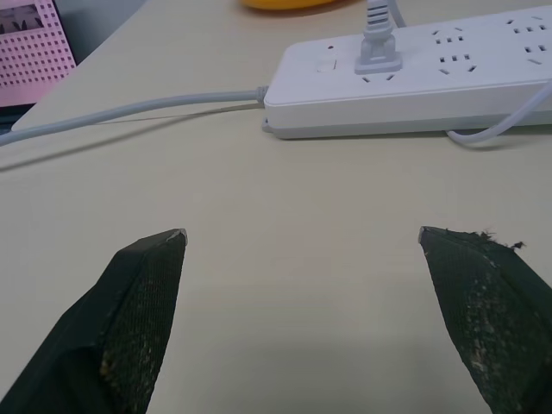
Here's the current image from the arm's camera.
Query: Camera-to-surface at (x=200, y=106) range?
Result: Around 0.277 metres.
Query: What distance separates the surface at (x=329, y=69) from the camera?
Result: About 0.219 metres.
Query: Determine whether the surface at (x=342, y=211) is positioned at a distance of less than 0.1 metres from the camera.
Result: no
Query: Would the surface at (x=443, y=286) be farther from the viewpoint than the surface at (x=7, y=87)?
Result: no
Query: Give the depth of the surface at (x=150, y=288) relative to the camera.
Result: 0.074 metres, roughly.
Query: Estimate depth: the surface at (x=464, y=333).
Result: Approximately 0.077 metres.
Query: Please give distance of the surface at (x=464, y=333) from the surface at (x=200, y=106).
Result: Straight line: 0.252 metres.
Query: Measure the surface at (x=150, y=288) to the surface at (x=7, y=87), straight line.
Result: Around 1.024 metres, point to point.
